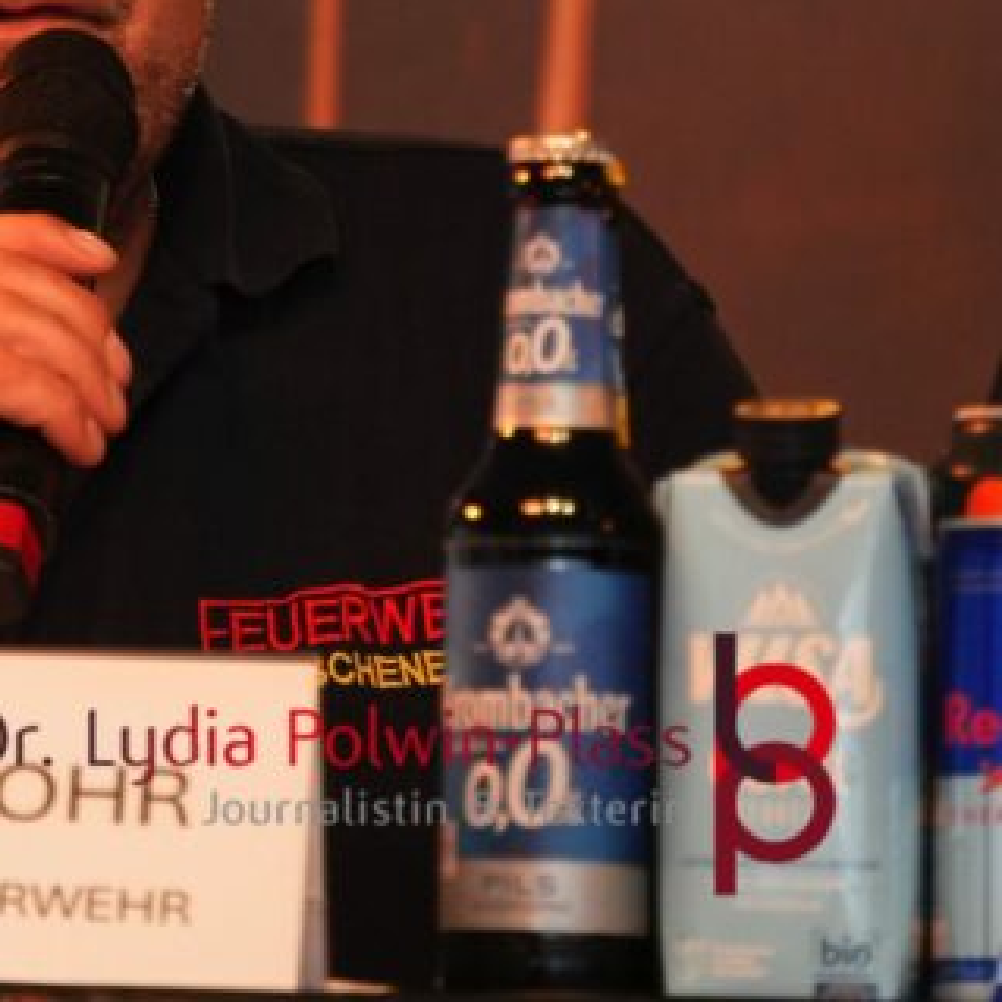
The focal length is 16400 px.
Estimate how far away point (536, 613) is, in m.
4.514
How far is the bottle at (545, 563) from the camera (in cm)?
454.5
